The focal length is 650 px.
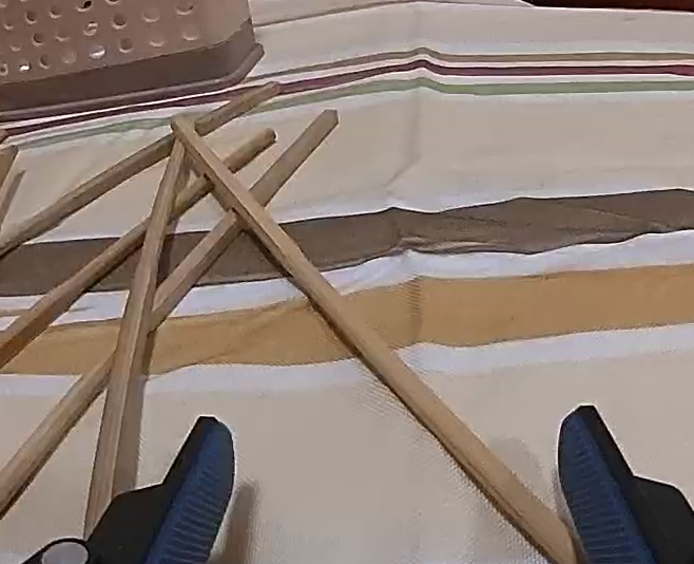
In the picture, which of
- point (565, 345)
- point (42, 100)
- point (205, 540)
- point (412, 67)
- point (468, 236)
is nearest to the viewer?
point (205, 540)

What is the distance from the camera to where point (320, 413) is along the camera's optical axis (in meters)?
0.15

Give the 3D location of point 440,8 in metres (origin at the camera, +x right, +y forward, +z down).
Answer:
(0.057, 0.378, -0.171)

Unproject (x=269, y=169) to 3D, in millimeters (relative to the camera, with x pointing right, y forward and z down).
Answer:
(-30, 248, -43)

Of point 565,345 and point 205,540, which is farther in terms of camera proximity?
point 565,345

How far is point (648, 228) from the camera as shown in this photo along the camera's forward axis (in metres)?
0.19

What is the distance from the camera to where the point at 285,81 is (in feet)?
1.05

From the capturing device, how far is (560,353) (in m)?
0.15

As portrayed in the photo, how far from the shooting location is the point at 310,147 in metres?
0.26

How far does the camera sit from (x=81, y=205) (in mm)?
253

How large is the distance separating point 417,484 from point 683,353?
0.249ft

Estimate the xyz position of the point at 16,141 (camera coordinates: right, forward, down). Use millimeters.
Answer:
(-190, 330, -79)

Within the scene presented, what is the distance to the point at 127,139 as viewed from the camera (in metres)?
0.30

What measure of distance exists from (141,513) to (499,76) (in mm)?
264

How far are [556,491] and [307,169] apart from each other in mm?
158

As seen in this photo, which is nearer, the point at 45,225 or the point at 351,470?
the point at 351,470

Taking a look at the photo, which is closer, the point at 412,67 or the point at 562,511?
the point at 562,511

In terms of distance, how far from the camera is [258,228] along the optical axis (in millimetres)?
213

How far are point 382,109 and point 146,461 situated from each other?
18.5 cm

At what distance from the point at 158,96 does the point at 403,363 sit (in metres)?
0.24

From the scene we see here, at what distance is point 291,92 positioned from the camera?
308mm

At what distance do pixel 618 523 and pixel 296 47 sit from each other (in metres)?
0.33

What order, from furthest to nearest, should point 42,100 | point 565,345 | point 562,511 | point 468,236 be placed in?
point 42,100
point 468,236
point 565,345
point 562,511
